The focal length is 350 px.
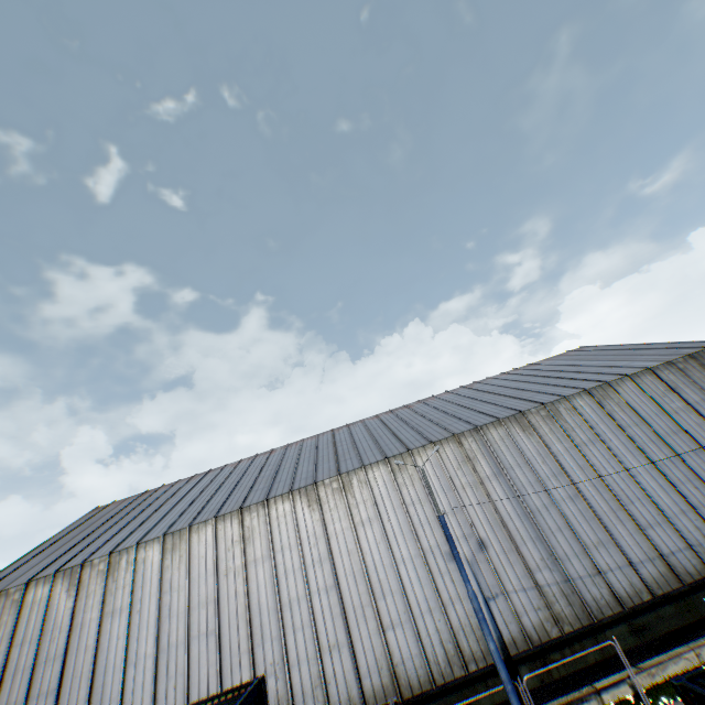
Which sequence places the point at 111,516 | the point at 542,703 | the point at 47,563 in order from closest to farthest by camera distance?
the point at 542,703 → the point at 47,563 → the point at 111,516

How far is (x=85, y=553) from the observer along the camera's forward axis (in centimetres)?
2038

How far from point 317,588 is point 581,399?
1819 cm

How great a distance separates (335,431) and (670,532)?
22.6m

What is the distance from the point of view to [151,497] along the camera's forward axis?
28797 millimetres

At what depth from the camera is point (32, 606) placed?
59.1 ft

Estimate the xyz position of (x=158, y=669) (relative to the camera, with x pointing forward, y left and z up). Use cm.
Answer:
(1576, 869, -1416)

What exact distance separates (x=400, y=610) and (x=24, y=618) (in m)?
18.8

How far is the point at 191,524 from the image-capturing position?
1966 cm

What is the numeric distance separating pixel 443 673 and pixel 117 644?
14.9 meters

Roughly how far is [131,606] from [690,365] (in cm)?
3418

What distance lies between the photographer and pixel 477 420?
22.3 meters

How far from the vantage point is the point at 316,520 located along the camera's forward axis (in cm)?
1886

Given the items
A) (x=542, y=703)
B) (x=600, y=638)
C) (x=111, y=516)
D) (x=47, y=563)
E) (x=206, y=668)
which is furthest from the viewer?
(x=111, y=516)

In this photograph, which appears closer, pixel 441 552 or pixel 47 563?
pixel 441 552

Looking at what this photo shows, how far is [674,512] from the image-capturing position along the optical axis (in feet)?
55.7

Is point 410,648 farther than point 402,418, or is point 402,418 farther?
point 402,418

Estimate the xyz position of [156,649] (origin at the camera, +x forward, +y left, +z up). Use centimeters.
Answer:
(1617, 897, -1362)

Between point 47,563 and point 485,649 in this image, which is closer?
point 485,649

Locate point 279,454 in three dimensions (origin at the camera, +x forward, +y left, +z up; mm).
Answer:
(29812, 6195, -8618)

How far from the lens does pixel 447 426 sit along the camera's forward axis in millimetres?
22844

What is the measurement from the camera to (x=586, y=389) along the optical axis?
70.6 feet

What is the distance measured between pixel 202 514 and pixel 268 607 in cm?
680
